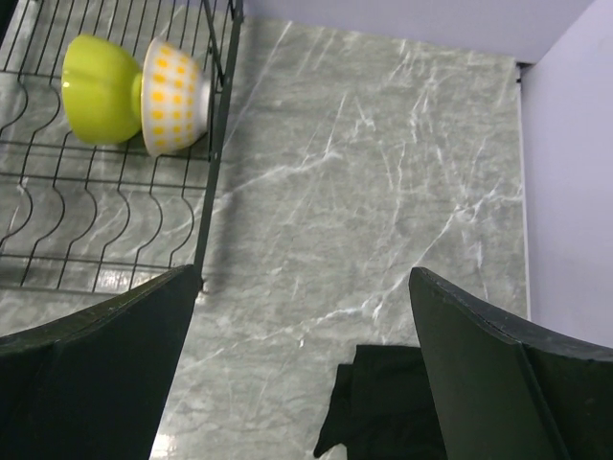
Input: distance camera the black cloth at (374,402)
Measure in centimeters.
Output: About 37.1 centimeters.
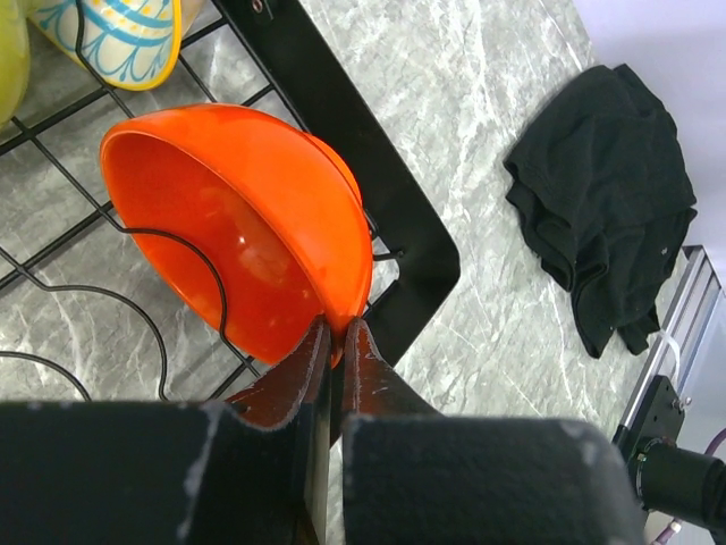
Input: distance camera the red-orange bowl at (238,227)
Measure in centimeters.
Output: About 19.6 centimeters.
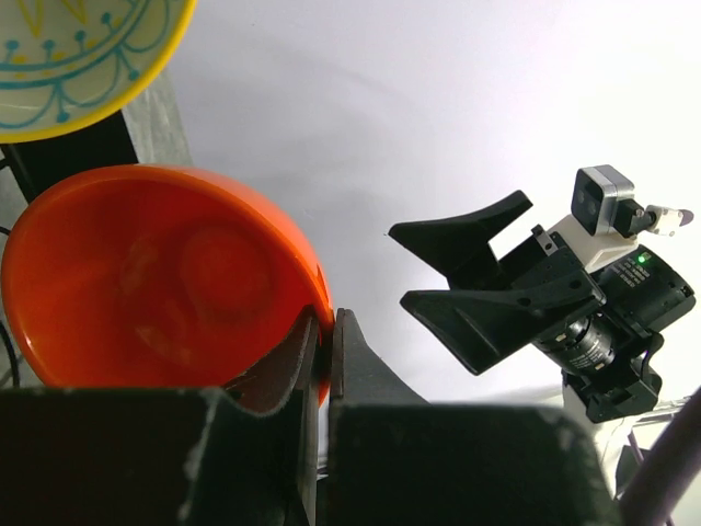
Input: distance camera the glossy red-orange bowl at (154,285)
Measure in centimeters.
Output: About 17.4 centimeters.
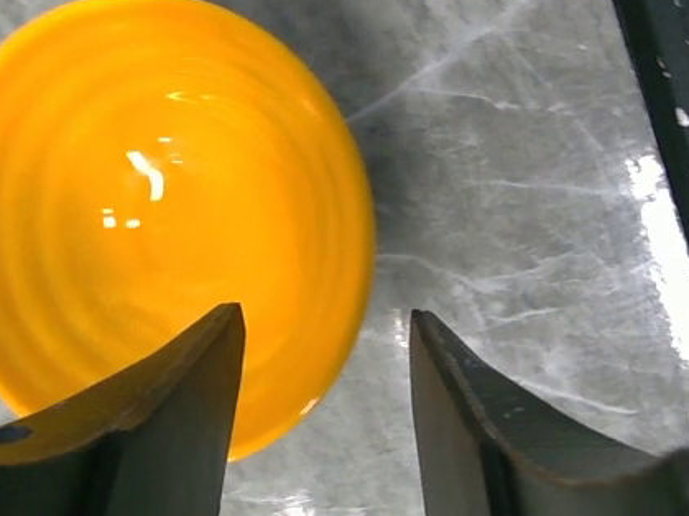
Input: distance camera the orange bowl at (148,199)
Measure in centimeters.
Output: About 20.6 centimeters.
